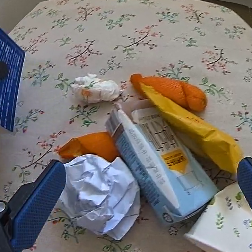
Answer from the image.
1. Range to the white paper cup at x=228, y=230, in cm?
about 14.3cm
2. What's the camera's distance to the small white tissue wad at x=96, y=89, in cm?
about 24.6cm
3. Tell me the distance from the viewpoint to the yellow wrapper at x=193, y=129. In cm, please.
about 17.0cm
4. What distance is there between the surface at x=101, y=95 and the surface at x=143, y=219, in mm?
about 144mm
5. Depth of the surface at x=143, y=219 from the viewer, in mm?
about 194mm
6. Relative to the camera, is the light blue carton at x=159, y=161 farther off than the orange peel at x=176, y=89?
no
